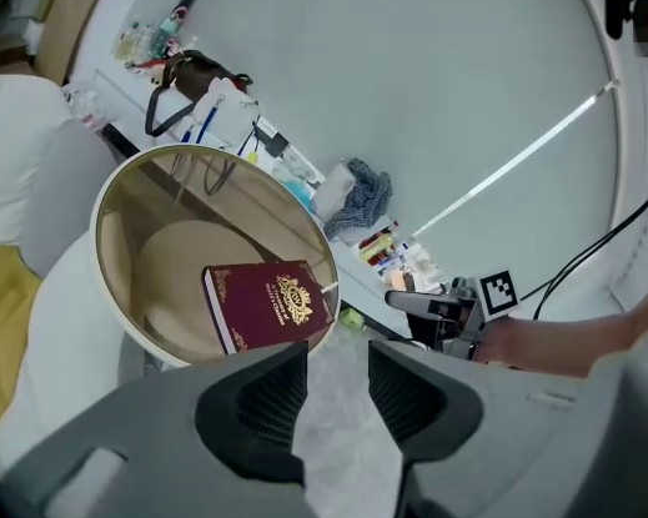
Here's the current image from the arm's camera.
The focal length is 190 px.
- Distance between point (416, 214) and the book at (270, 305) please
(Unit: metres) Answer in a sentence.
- I get 0.887 m.
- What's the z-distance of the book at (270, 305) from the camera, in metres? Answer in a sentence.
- It's roughly 0.309 m from the lens.
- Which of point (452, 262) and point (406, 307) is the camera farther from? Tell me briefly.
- point (452, 262)
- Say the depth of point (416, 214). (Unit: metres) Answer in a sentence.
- Point (416, 214) sits about 0.904 m away.
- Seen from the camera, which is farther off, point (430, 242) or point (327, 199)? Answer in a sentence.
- The more distant is point (430, 242).
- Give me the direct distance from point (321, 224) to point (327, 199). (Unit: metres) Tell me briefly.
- Around 0.114 m, point to point.
